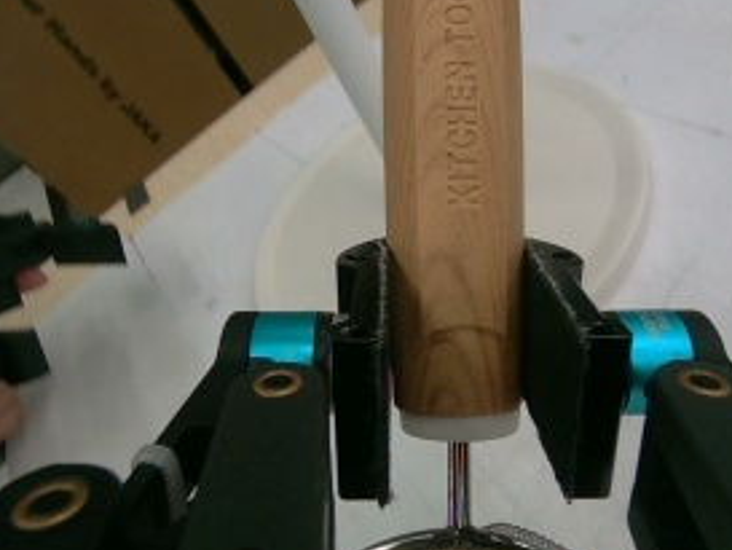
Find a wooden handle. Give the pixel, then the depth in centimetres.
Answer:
x=457, y=173, 9.5cm
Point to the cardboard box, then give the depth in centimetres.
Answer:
x=79, y=57, 165.5cm
